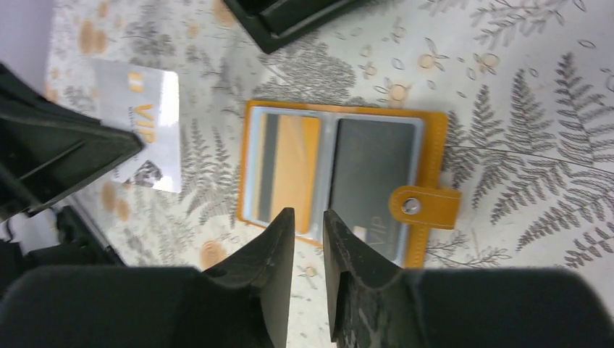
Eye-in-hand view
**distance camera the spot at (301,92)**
Approximately 238 mm.

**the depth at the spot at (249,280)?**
Approximately 68 mm.

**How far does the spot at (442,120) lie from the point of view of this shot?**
Approximately 182 mm.

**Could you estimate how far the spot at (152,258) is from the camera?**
Approximately 365 mm.

